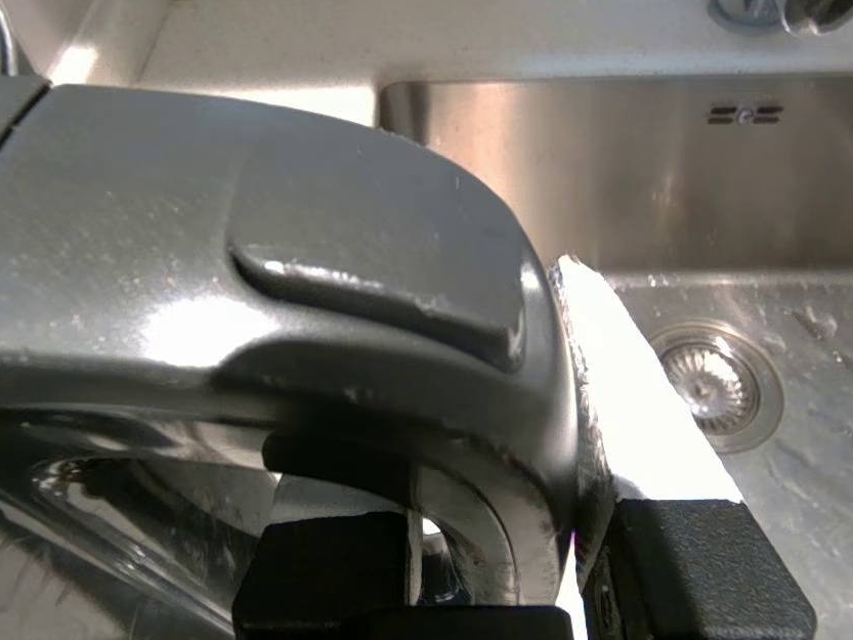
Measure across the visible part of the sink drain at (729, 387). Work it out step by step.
Physical span ≈ 11.1 cm
Edge pixels: (688, 322), (763, 441)
Apparent span = √((763 - 688)² + (441 - 322)²) = 141 px
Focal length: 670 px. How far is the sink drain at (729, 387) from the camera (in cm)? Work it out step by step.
Distance = focal length · physical span / apparent span = 670 · 11.1 / 141 = 52.7 cm
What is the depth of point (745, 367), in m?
0.545
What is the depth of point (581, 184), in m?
0.501
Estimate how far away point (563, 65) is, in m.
0.429
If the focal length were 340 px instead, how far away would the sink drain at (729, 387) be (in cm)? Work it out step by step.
Distance = focal length · physical span / apparent span = 340 · 11.1 / 141 = 26.8 cm
